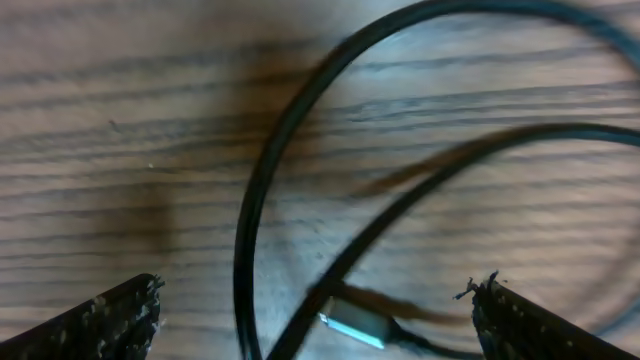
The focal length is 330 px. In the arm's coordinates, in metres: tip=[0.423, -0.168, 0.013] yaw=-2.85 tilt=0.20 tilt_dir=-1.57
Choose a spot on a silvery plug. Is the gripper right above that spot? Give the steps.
Silvery plug: at (355, 328)
Spot straight below the gripper: (315, 267)
Offset right in the image ≈ 0.014 m
Offset up in the image ≈ -0.020 m
Image right, in the arm's axes = (cos(yaw), sin(yaw)) = (cos(-2.85), sin(-2.85)) = (-0.958, -0.287)
Image up, in the arm's axes = (-sin(yaw), cos(yaw)) = (0.287, -0.958)
Move = offset right · image right + offset up · image up = 0.014 · (-0.958, -0.287) + (-0.020) · (0.287, -0.958) = (-0.019, 0.015) m
New position = tip + move = (0.423, -0.168) + (-0.019, 0.015) = (0.404, -0.153) m
Length of the move = √((-0.019)² + 0.015²) = 0.024 m
Lined up (within 0.02 m)? 0.024 ≥ 0.02, so no
